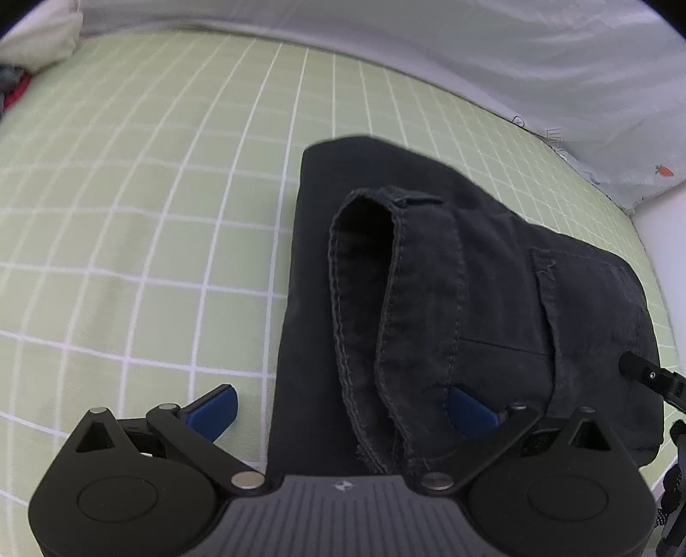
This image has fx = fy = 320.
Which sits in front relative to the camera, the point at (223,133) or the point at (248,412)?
The point at (248,412)
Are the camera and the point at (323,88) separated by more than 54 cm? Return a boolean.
False
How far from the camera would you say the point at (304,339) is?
13.5 cm
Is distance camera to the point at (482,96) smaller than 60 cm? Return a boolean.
True
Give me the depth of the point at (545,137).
44.3 cm
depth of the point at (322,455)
12.2 cm
